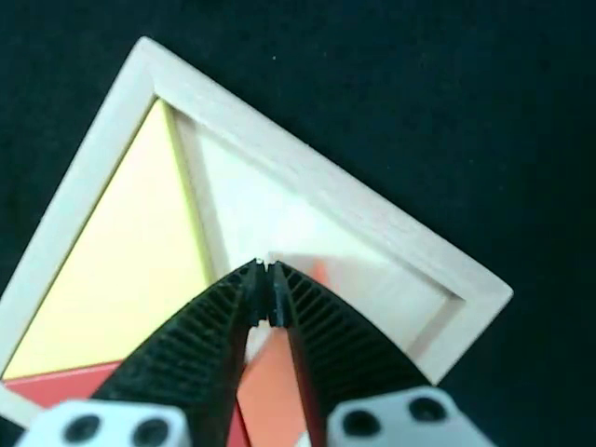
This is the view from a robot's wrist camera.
[request] What's the spatial distance between the point at (405, 219) and the point at (330, 328)? In cm, please. Number only.
[reply] 4.0
[request] From the camera's point of view, is the point at (330, 328) or the point at (26, 396) farther away?
[reply] point at (26, 396)
[request] How far is the point at (405, 219) from me, looking through this camera? In cm, please. Number only.
[reply] 12.0
[request] From the camera's viewpoint, is the point at (211, 96) closer in than the point at (484, 367)?
[reply] Yep.
